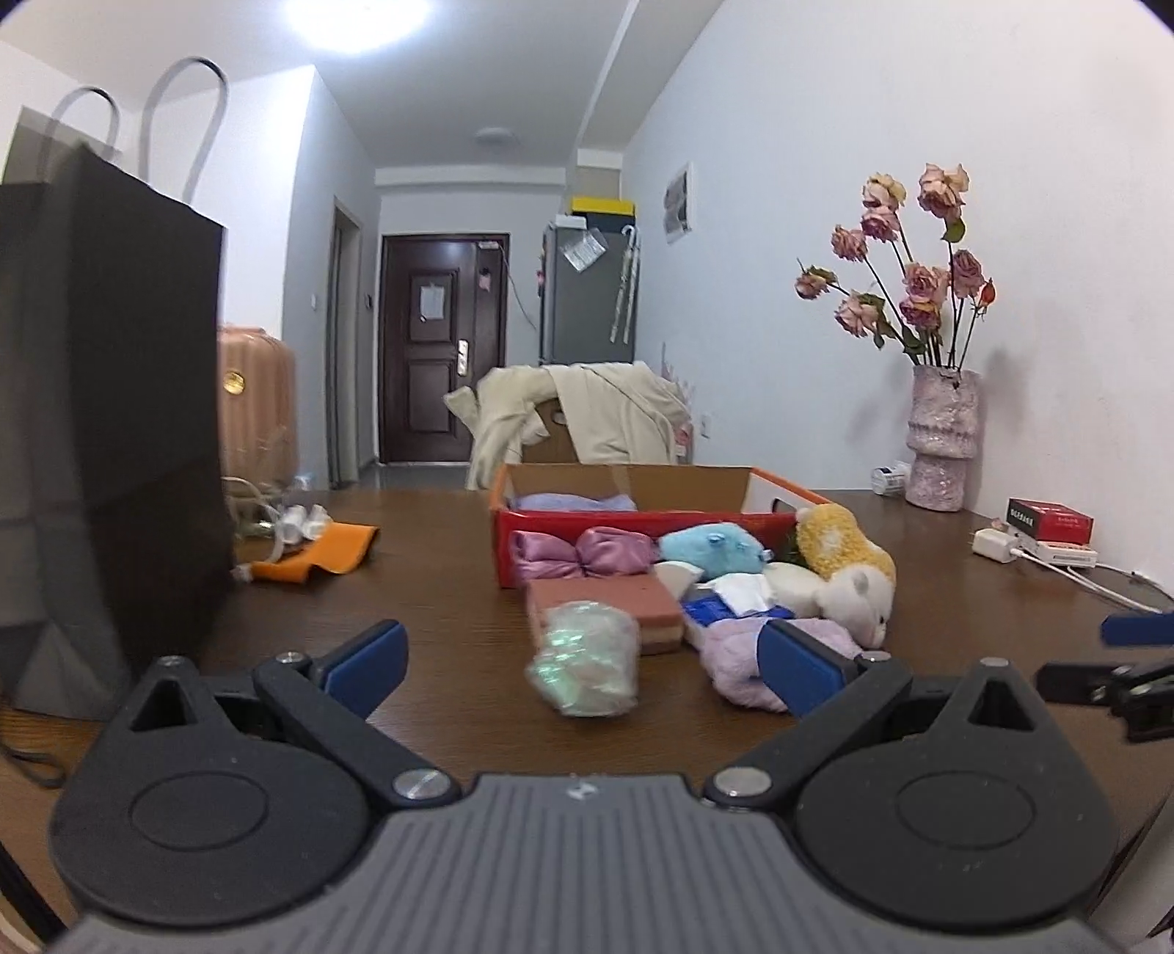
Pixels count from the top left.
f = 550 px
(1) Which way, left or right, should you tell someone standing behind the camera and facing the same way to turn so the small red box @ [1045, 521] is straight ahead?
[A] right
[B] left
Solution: A
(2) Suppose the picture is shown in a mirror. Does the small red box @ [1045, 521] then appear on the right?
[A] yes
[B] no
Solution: B
